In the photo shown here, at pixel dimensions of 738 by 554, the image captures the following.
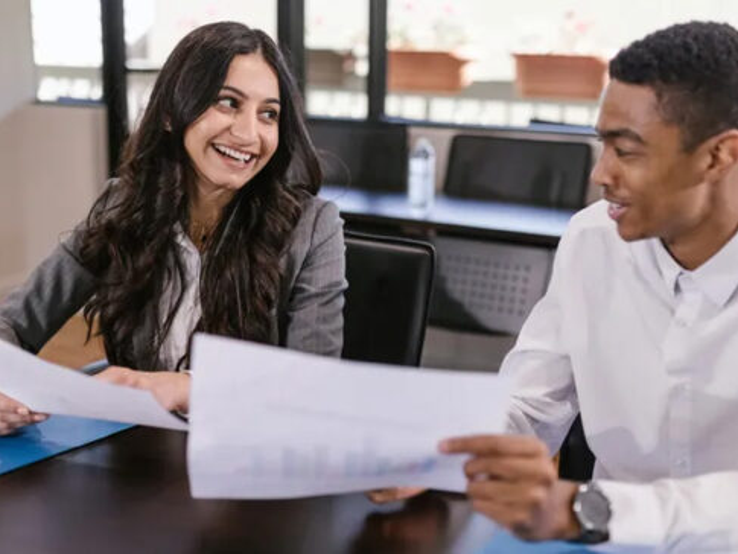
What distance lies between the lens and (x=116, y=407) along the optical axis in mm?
977

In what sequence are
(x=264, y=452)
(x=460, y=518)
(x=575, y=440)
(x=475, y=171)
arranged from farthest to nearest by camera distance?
(x=475, y=171) → (x=575, y=440) → (x=460, y=518) → (x=264, y=452)

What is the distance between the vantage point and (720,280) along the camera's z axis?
109 centimetres

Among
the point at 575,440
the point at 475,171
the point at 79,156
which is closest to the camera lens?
the point at 575,440

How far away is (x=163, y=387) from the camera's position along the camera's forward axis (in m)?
1.25

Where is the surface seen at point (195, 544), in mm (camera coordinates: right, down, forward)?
(-165, 254, 901)

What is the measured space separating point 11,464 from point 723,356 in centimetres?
83

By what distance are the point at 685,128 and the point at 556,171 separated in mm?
2327

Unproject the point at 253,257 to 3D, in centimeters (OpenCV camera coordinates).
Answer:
(-18, -3, 151)

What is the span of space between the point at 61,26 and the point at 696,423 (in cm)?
397

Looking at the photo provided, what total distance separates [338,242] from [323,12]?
2.77 meters

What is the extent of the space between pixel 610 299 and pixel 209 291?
642mm

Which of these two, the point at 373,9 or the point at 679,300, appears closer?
the point at 679,300

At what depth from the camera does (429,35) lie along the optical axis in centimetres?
414

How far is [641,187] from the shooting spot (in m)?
1.02

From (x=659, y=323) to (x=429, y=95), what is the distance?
3.22 m

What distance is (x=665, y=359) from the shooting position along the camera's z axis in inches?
44.8

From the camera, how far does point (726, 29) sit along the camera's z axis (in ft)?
3.36

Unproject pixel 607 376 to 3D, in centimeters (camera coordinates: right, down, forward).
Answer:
(30, 13, 120)

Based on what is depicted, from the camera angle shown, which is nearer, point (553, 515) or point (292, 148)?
point (553, 515)

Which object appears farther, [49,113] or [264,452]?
[49,113]

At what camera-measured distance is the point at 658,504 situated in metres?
0.88

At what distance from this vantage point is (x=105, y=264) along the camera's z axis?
60.4 inches
